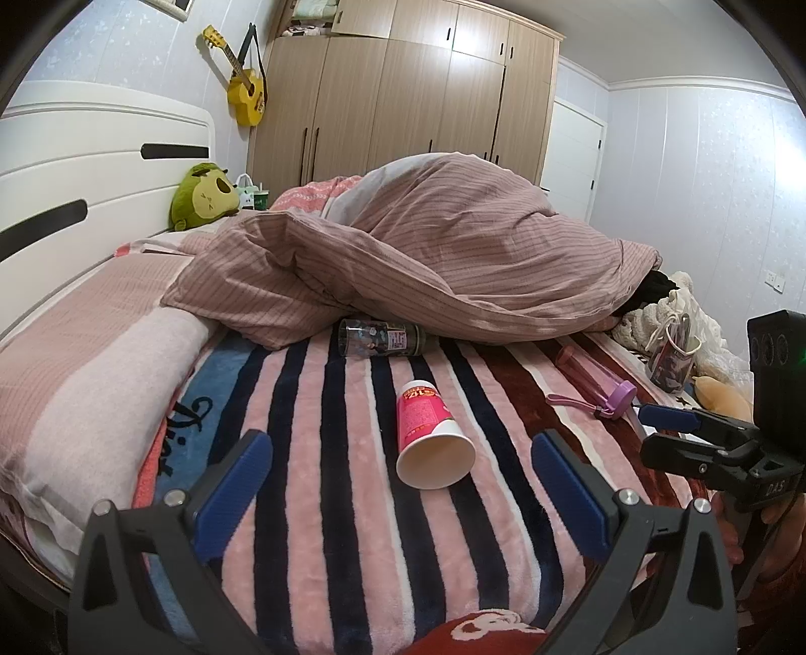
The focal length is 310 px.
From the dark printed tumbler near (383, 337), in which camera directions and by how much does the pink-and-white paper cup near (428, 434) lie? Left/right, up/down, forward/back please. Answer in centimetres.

5.7 cm right; 9.5 cm down; 22.9 cm back

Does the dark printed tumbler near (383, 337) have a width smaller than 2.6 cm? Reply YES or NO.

NO

